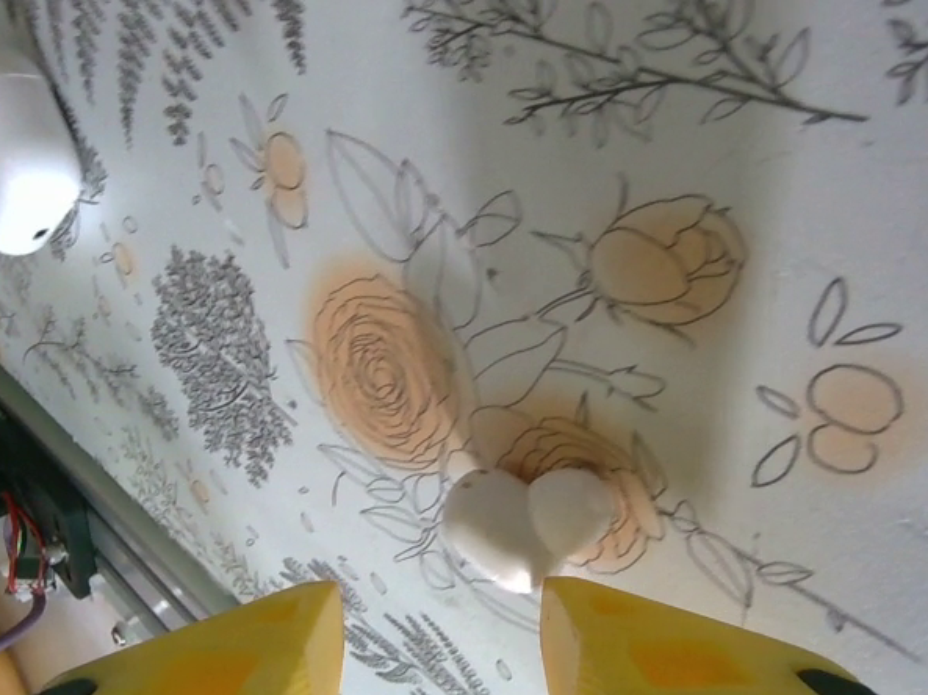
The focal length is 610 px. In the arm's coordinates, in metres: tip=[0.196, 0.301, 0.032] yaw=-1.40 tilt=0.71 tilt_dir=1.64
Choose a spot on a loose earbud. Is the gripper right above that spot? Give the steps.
Loose earbud: pixel (528, 525)
Going straight down, the gripper lands at: (478, 576)
Error right in the picture ≈ 0.007 m
Error up in the picture ≈ 0.011 m
Picture right, in the arm's axes = (cos(yaw), sin(yaw)) = (cos(-1.40), sin(-1.40)) = (0.170, -0.985)
Picture up, in the arm's axes = (-sin(yaw), cos(yaw)) = (0.985, 0.170)
Move = error right × picture right + error up × picture up = 0.007 × (0.170, -0.985) + 0.011 × (0.985, 0.170) = (0.012, -0.005) m
New position = tip + move = (0.196, 0.301) + (0.012, -0.005) = (0.208, 0.296) m
Distance to move = √(0.012² + (-0.005)²) = 0.013 m
Lined up (within 0.02 m)? 0.013 < 0.02, so yes
